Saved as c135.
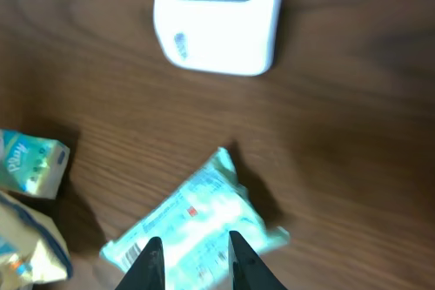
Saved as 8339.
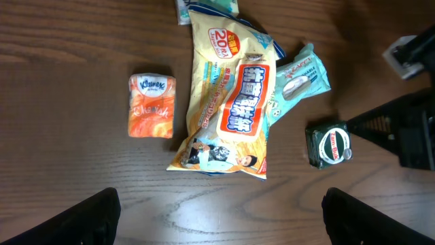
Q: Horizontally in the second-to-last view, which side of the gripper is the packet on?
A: left
